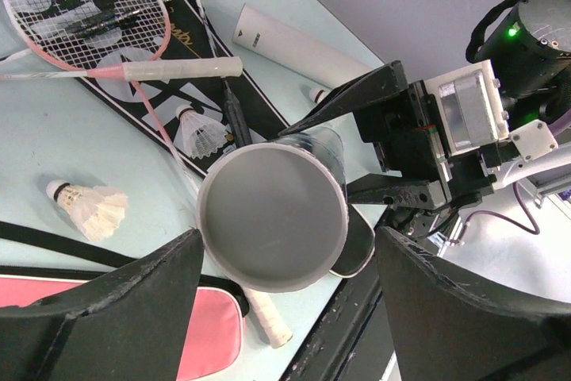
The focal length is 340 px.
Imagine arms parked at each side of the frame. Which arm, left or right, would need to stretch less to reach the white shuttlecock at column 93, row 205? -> left
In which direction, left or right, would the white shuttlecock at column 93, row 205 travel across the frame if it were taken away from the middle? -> left
